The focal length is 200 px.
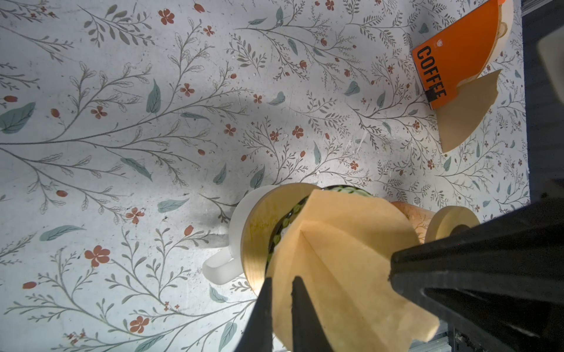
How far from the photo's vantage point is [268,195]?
16.2 centimetres

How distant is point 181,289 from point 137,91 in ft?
0.677

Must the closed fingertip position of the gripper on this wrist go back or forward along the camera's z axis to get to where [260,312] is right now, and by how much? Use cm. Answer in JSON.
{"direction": "back", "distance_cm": 2.3}

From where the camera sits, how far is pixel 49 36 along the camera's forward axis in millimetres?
188

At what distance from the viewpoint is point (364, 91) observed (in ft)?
1.067

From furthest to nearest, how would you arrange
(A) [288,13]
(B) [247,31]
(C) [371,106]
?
(C) [371,106] > (A) [288,13] > (B) [247,31]

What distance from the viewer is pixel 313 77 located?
292mm

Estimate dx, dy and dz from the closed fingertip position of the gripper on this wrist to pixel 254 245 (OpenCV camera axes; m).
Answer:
(-0.020, -0.001, 0.056)

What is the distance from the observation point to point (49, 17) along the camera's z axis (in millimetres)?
189

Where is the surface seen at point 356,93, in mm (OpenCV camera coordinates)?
(120, -124, 319)

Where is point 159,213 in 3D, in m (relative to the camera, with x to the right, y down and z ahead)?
(-0.133, 0.037, 0.214)

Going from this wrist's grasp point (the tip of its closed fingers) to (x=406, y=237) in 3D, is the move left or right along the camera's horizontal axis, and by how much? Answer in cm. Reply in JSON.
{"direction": "right", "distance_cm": 7.9}

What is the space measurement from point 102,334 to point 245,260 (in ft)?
0.570

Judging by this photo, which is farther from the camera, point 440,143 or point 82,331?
point 440,143

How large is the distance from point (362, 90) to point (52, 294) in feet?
1.437

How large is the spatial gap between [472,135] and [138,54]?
2.003 feet

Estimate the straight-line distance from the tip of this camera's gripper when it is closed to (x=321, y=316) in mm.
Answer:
32

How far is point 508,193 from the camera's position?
46.6cm

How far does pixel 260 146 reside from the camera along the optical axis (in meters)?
0.258

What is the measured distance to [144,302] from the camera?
0.206m

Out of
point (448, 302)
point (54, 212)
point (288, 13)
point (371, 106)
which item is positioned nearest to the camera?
point (448, 302)

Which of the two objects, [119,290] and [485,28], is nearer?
[119,290]

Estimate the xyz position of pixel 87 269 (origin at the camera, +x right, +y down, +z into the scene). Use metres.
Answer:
(-0.188, 0.084, 0.191)

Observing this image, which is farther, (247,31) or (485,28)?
(485,28)

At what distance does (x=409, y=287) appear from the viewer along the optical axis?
10.7 centimetres

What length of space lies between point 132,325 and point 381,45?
1.643 ft

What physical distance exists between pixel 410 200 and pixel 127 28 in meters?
0.460
